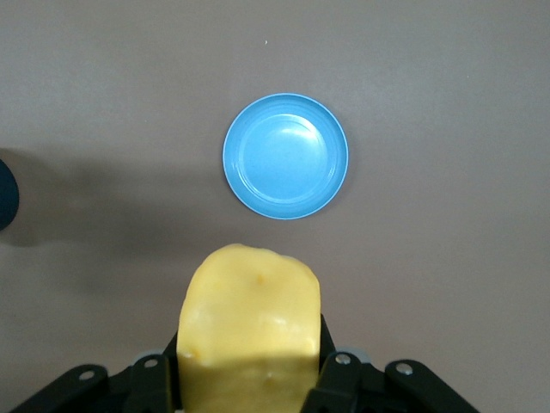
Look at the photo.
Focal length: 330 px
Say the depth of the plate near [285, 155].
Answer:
53.8cm
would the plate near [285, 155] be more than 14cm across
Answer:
yes
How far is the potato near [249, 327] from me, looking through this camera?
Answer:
11.9cm
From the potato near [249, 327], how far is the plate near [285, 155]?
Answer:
43.9cm
